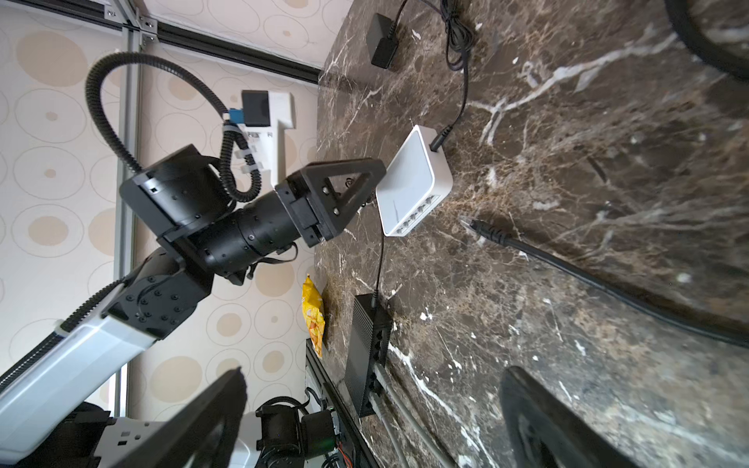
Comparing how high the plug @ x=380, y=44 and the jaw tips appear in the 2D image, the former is higher.
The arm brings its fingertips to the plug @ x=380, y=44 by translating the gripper 0.5 inches right, 5.4 inches up and 13.0 inches forward.
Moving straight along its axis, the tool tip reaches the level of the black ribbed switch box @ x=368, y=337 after 7.0 inches.
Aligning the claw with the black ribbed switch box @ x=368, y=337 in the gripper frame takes 0.2 inches left and 6.8 inches down.
